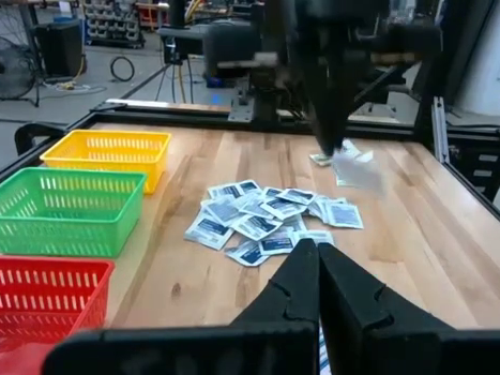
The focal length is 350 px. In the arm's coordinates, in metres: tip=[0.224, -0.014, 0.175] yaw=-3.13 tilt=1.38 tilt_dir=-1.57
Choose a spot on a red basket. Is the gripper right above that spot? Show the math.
Red basket: pixel (20, 300)
Spot straight below the gripper: below the picture
Error right in the picture: about -0.229 m
Error up in the picture: about 0.124 m
Picture right, in the arm's axes = (cos(yaw), sin(yaw)) = (cos(-3.13), sin(-3.13)) = (-1.000, -0.012)
Picture up, in the arm's axes = (-sin(yaw), cos(yaw)) = (0.012, -1.000)
Move = error right * picture right + error up * picture up = -0.229 * (-1.000, -0.012) + 0.124 * (0.012, -1.000) = (0.230, -0.121) m
Target = tip + move = (0.224, -0.014) + (0.230, -0.121) = (0.454, -0.135) m
Distance to move = sqrt(0.230^2 + (-0.121)^2) = 0.260 m
Lined up (within 0.02 m)? 0.260 >= 0.02, so no
